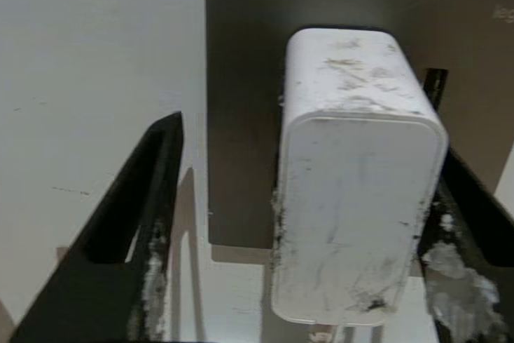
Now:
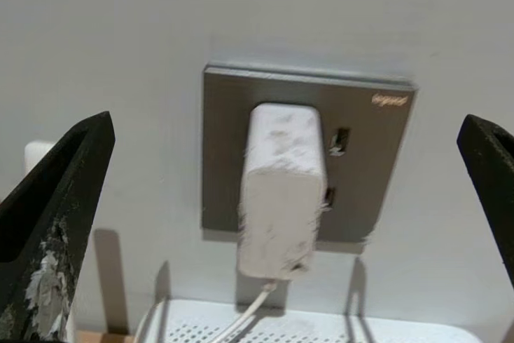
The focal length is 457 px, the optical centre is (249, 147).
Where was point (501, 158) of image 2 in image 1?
on the gripper
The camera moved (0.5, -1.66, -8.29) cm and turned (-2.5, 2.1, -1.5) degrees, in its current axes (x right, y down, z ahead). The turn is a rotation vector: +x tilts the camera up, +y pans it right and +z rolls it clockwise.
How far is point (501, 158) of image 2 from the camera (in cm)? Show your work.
Match in image 1: it moves with the camera, so can't triangulate
Depth by eye ≈ 9.8 cm
